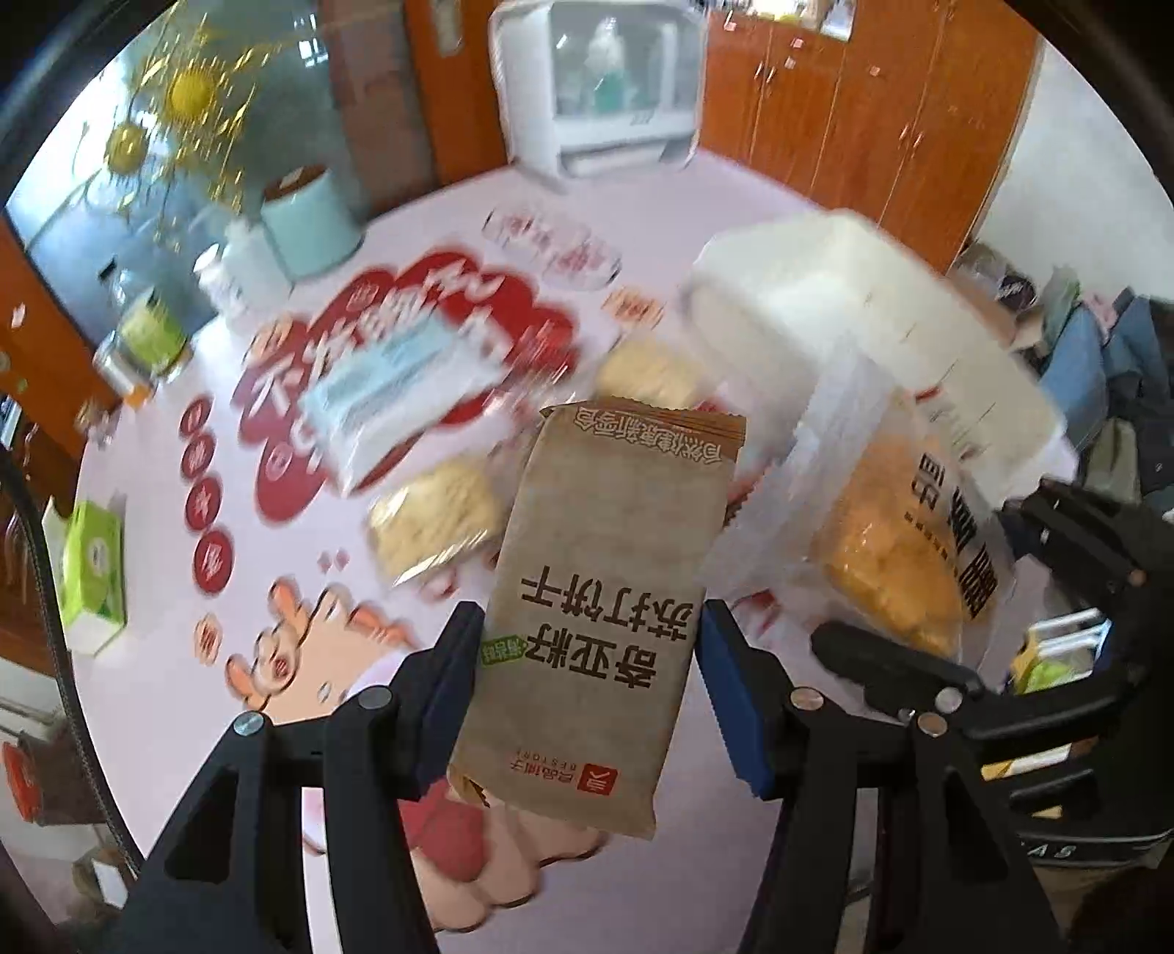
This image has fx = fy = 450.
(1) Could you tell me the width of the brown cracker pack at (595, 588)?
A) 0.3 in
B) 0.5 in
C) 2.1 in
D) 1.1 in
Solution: C
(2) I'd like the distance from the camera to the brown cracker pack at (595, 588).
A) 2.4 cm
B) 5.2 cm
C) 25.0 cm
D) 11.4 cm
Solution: D
